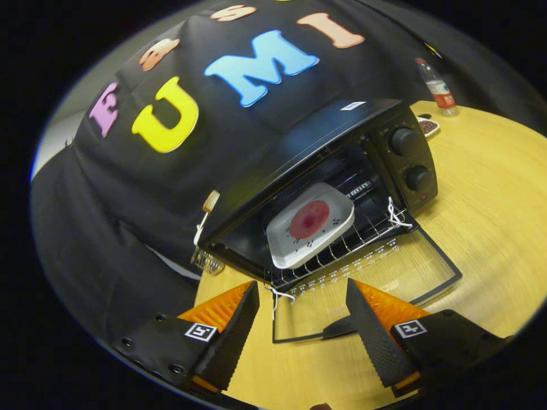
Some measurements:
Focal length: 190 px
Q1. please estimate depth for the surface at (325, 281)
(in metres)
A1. 0.265 m

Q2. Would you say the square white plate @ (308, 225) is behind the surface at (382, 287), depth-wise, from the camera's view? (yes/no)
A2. Yes

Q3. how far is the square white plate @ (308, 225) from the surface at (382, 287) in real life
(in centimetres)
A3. 15.0 cm

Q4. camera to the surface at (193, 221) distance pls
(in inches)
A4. 33.7 in

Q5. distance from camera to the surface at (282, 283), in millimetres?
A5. 261 mm

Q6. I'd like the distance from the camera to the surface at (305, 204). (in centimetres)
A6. 32.2 cm

